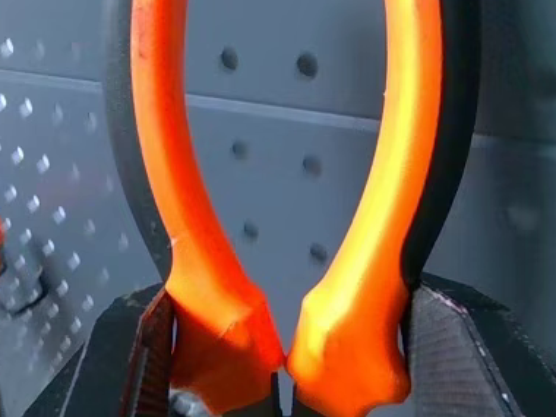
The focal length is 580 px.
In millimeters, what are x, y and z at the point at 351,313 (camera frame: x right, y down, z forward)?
(11, 16, 86)

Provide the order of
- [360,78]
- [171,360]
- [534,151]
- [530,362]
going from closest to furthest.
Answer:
[530,362] < [171,360] < [534,151] < [360,78]

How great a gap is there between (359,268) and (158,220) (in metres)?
0.03

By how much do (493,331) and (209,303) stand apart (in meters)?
0.04

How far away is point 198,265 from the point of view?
8.8 cm

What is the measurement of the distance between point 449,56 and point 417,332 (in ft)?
0.13

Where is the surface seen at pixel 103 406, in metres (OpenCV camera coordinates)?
(-0.020, 0.022, 0.063)

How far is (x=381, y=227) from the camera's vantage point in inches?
3.36

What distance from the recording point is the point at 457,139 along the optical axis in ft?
0.28

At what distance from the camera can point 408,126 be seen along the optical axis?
0.271 feet

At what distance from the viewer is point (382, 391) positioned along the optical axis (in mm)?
90

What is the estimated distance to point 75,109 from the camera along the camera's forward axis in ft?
0.76

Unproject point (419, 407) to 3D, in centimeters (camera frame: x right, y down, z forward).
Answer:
(2.2, 3.1, 9.0)

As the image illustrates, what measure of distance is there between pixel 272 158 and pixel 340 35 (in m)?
0.04

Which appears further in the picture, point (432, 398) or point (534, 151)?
point (534, 151)

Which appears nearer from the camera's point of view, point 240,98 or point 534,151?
point 534,151

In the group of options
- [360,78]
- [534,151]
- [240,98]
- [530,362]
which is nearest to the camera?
[530,362]

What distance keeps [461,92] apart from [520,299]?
67mm

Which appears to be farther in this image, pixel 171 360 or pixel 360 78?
pixel 360 78

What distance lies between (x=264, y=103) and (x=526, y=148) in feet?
0.23

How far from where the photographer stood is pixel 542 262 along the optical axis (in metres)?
0.12

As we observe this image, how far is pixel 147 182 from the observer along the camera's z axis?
0.280 feet

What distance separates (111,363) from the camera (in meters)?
0.07
